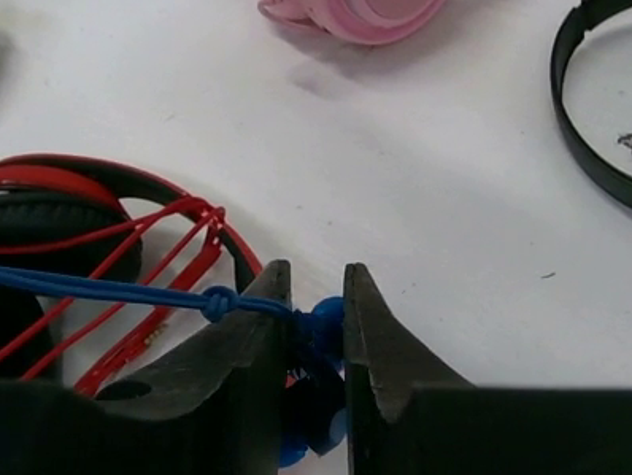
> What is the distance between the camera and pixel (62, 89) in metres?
0.44 meters.
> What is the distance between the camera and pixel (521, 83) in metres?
0.35 meters.
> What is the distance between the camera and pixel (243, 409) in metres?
0.08 meters.
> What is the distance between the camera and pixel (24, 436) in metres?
0.03 meters.
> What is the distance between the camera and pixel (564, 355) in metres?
0.27 meters.
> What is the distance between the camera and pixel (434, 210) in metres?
0.32 meters.
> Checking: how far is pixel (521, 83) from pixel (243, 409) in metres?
0.32 meters.
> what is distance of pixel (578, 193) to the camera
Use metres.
0.30 meters.
